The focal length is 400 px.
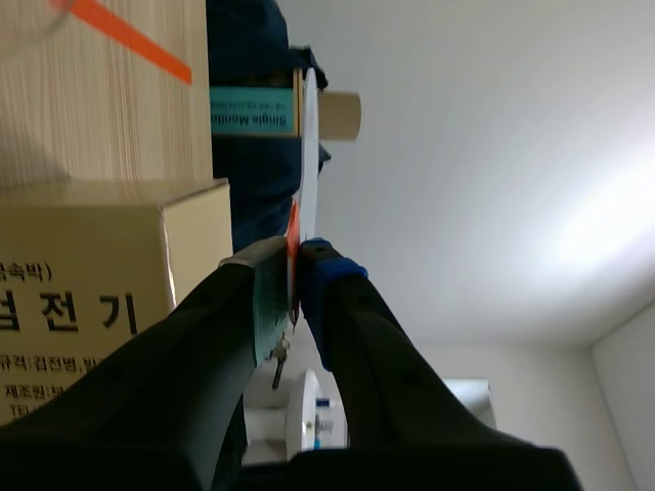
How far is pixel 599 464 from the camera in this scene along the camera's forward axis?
2.30 metres

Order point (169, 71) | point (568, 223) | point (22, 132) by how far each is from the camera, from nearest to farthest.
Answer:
point (22, 132), point (169, 71), point (568, 223)

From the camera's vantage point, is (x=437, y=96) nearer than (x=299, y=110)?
No

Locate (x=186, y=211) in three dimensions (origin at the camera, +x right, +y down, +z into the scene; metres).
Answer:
(-0.071, -0.015, 0.193)

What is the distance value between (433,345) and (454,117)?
1902 mm

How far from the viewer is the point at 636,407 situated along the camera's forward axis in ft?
7.10

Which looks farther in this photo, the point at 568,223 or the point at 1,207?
the point at 568,223

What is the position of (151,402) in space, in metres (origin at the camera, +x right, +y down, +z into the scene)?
(-0.028, 0.024, 0.060)

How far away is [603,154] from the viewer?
1232 mm

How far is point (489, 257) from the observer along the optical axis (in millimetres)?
1748

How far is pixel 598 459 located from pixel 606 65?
2327 millimetres

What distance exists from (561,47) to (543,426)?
2.29 m

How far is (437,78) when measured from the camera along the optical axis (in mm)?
1050

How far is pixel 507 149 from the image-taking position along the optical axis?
4.069 feet

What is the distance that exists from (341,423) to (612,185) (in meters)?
2.05

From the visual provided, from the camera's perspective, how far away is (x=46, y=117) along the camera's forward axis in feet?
0.81

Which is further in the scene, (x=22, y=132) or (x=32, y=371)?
(x=22, y=132)

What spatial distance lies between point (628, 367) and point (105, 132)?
2.73m

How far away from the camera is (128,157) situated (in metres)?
0.34

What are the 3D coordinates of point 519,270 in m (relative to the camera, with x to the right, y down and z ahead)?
(0.850, 0.127, 1.830)

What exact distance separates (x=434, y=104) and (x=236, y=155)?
73.5 cm

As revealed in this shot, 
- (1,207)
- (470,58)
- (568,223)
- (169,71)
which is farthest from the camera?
(568,223)

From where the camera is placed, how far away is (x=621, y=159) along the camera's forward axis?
4.063 feet
